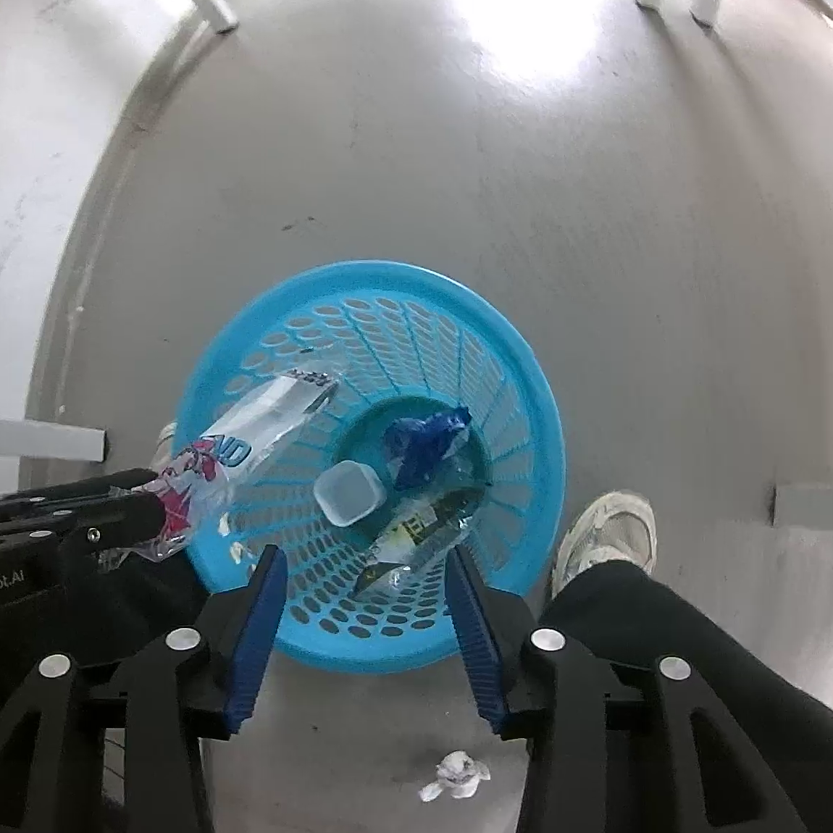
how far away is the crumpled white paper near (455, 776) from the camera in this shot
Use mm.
That's 427 millimetres.
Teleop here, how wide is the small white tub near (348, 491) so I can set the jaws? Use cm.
7.2 centimetres, roughly.
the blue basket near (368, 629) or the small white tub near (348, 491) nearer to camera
The blue basket is nearer the lens.
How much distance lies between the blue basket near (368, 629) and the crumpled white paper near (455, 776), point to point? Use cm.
Estimated: 31.5 centimetres.
